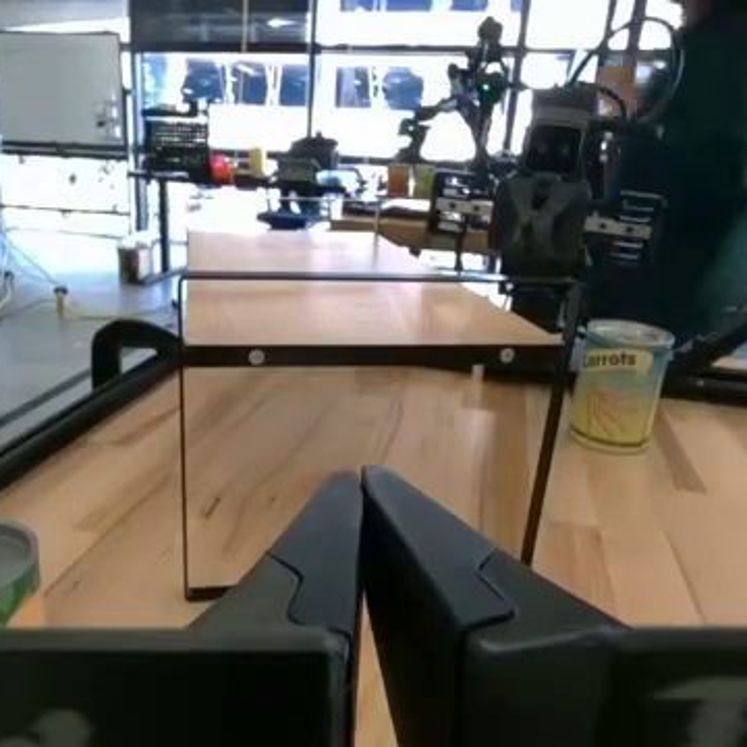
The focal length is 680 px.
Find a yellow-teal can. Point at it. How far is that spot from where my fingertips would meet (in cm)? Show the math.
Where the fingertips would meet: at (357, 498), depth: about 11.0 cm
Yellow-teal can: at (627, 345), depth: about 55.1 cm
Forward = object depth - fingertip depth = 55.1 - 11.0 = 44.1 cm
Right of the fingertips: about 26.3 cm
Down from the fingertips: about -4.8 cm
Distance = sqrt(forward^2 + right^2 + down^2) = sqrt(44.1^2 + 26.3^2 + (-4.8)^2) = 51.6 cm
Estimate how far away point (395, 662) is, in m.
0.084
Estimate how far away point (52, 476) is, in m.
0.497
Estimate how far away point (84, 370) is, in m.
3.178
